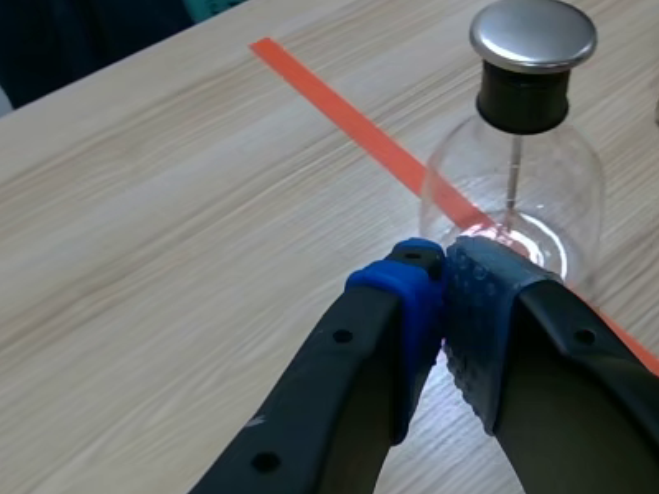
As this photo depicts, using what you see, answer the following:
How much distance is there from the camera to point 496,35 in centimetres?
24.6

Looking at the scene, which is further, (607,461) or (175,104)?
(175,104)

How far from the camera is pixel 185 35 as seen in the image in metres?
0.560

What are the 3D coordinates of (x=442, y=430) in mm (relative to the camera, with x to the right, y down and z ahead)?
(55, 89, 311)

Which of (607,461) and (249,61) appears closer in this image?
(607,461)

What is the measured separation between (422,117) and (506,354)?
0.364 meters

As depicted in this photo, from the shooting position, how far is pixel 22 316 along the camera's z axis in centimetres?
40.1

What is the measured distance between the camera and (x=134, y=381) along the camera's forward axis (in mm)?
359

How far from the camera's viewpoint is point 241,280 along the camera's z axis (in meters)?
0.388

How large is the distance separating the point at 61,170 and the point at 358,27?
0.827 ft

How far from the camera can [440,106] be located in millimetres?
454

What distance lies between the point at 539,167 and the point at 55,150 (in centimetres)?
36.3

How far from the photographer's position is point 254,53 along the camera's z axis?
52.9 cm

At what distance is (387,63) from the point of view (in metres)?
0.493

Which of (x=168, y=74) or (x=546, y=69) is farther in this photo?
(x=168, y=74)

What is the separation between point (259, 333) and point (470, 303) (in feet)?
0.850

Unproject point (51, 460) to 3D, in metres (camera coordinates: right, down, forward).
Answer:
(-0.138, 0.107, 0.339)

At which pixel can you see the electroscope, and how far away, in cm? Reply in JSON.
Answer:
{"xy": [521, 153], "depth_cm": 27.8}
